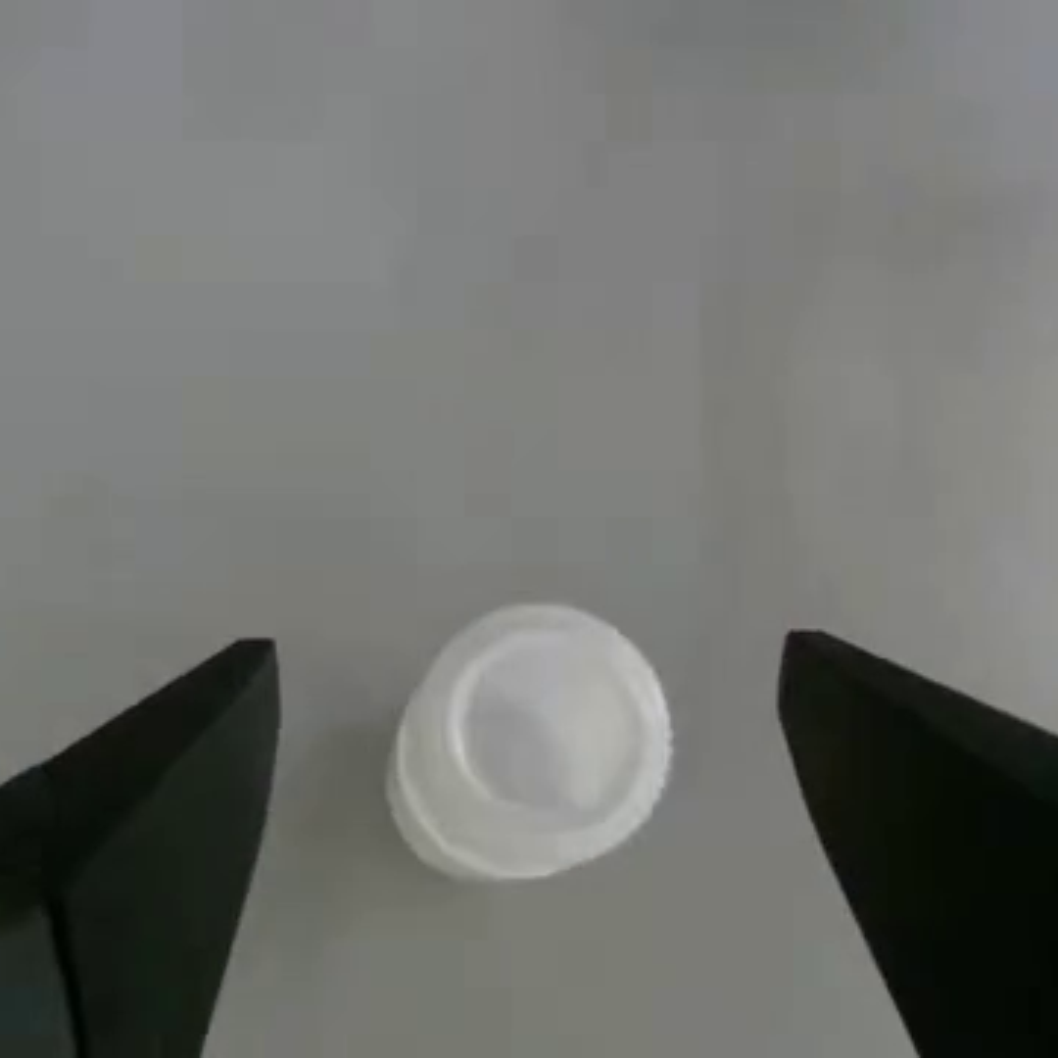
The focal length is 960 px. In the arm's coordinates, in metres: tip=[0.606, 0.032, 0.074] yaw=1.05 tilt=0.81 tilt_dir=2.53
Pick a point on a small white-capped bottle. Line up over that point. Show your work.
Small white-capped bottle: at (530, 742)
Going straight down, the gripper lands at: (550, 682)
Error right in the image ≈ -0.003 m
Error up in the image ≈ -0.007 m
Image right, in the arm's axes = (cos(yaw), sin(yaw)) = (cos(1.05), sin(1.05)) = (0.498, 0.867)
Image up, in the arm's axes = (-sin(yaw), cos(yaw)) = (-0.867, 0.498)
Move = error right · image right + error up · image up = -0.003 · (0.498, 0.867) + (-0.007) · (-0.867, 0.498) = (0.005, -0.006) m
New position = tip + move = (0.606, 0.032) + (0.005, -0.006) = (0.611, 0.026) m
Distance to move = √(0.005² + (-0.006)²) = 0.008 m
Already lined up (within 0.02 m)? 0.008 < 0.02, so yes
